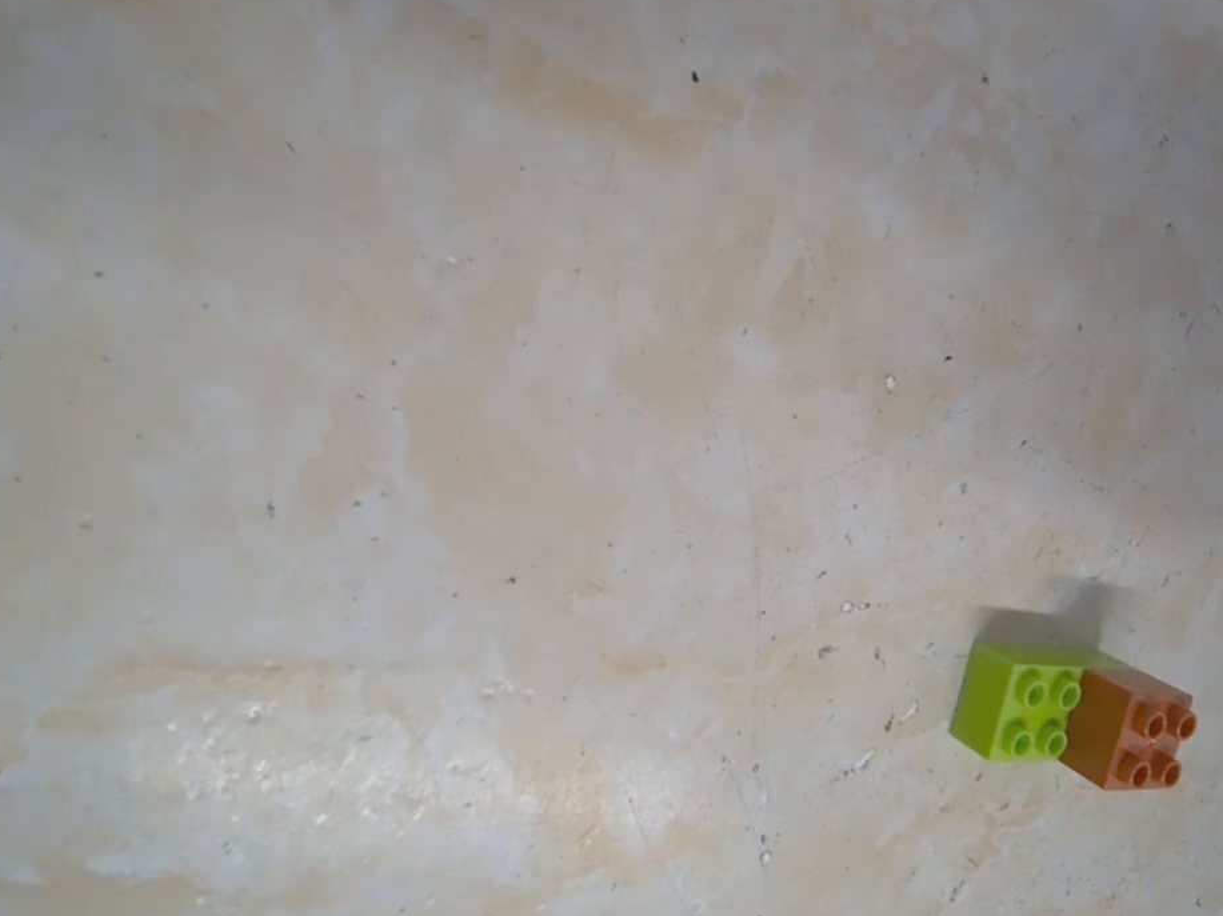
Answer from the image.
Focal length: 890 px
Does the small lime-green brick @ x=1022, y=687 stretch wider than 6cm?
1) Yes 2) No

2)

